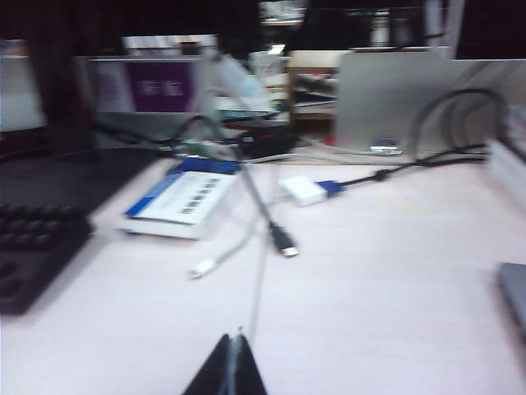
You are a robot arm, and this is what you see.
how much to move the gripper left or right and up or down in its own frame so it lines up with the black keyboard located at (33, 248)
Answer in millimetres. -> Left: 227 millimetres, down: 143 millimetres
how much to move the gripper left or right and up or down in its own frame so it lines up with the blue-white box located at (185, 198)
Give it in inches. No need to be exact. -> Left: 4 inches, down: 6 inches
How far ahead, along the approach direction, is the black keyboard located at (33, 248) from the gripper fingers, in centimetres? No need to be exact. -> 23 centimetres
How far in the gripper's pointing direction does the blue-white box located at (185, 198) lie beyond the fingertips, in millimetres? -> 346 millimetres
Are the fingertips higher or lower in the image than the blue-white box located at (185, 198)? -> Lower
